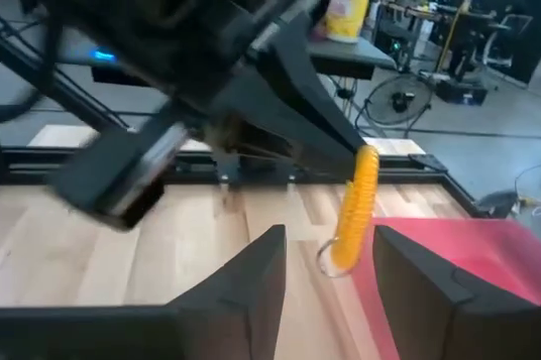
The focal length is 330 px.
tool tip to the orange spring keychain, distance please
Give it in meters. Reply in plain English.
The fingertips are 0.027 meters from the orange spring keychain.

